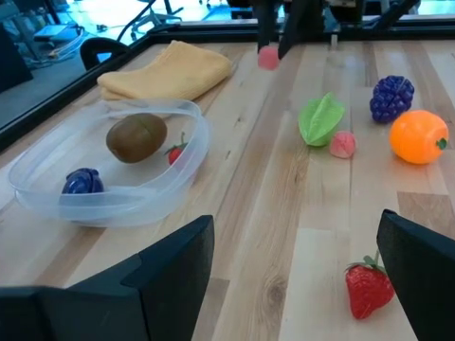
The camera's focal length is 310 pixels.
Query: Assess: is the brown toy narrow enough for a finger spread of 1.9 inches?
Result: nope
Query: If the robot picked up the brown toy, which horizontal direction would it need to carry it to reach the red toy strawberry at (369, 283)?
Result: right
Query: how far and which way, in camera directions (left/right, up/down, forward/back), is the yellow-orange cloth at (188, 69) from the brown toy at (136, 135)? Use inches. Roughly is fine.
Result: right: 0 inches, up: 5 inches, forward: 7 inches
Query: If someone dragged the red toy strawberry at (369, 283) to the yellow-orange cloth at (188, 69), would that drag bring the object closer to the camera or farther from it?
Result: farther
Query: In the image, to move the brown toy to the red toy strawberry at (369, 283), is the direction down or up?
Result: down
